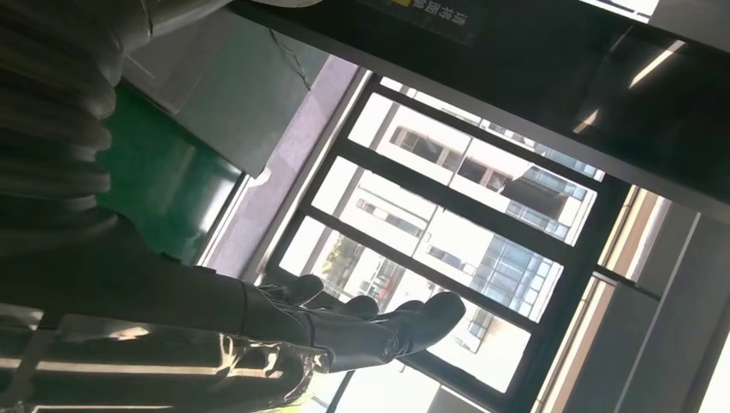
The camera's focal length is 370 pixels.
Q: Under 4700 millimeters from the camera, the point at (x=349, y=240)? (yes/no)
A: Yes
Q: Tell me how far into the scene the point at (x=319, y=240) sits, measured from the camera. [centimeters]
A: 291.5 centimeters
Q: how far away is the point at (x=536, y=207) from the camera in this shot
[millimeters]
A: 2640 millimeters
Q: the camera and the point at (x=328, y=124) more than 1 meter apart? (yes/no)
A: Yes
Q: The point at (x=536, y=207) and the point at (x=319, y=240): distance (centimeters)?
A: 162.4 centimeters
